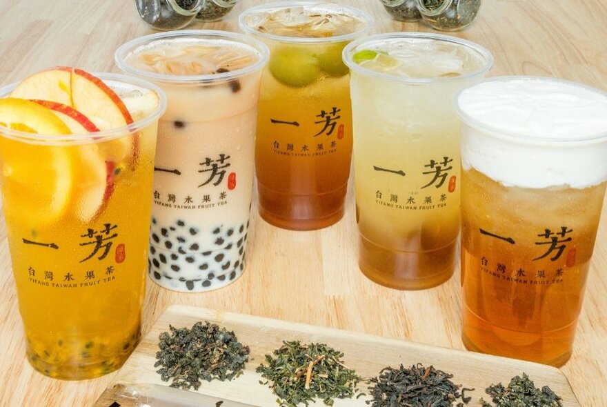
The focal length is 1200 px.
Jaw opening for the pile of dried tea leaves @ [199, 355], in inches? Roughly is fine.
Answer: Close to 2 in.
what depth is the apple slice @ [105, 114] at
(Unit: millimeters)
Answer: Approximately 641 mm.
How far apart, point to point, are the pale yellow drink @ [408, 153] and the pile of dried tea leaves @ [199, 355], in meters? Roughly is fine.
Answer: Roughly 0.18 m in a straight line.
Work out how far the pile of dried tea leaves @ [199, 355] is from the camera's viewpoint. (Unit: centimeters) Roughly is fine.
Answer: Approximately 68 cm.
